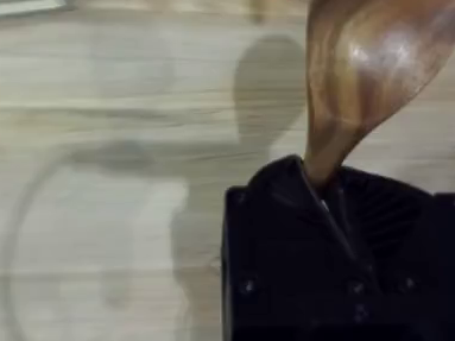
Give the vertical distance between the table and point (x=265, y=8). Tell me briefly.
Relative to the table, the height of point (x=265, y=8) is 0.000 m.
